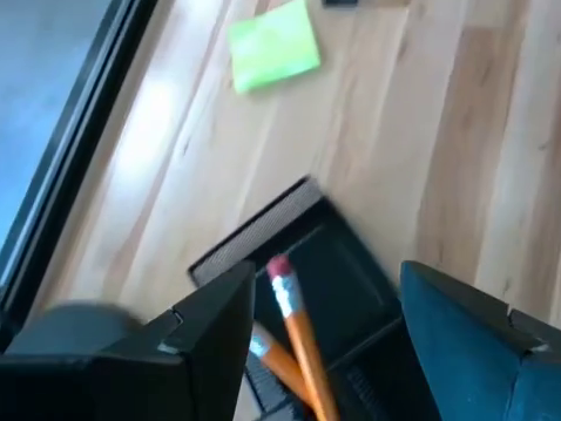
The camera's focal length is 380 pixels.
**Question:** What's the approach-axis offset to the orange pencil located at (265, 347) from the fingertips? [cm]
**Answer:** approximately 2.3cm

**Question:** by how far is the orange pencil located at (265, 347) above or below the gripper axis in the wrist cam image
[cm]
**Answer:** 4.3cm down

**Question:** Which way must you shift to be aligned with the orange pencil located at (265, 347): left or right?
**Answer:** left

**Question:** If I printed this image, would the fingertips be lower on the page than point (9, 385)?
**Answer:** no

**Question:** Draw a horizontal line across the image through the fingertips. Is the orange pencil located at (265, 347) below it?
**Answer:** yes

